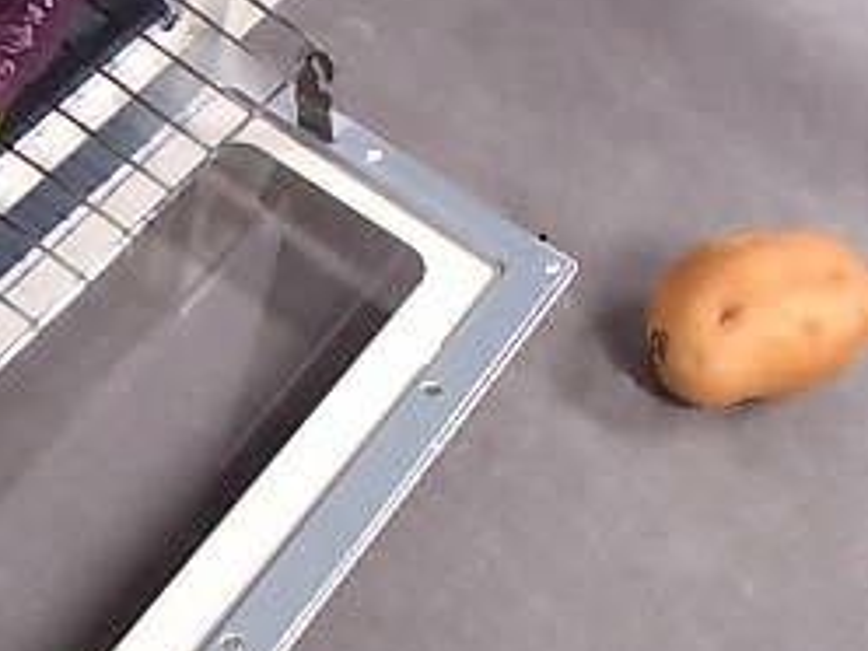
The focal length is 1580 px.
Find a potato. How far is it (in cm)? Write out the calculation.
Location: (761, 313)
Edges: (752, 228), (780, 394)
Apparent size = √((780 - 752)² + (394 - 228)²) = 168 px
Real size ≈ 6.2 cm
Depth = focal length × real size / apparent size = 1580 × 6.2 / 168 = 58.3 cm
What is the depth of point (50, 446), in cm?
53.6
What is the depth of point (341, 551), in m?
0.49
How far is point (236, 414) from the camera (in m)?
0.56
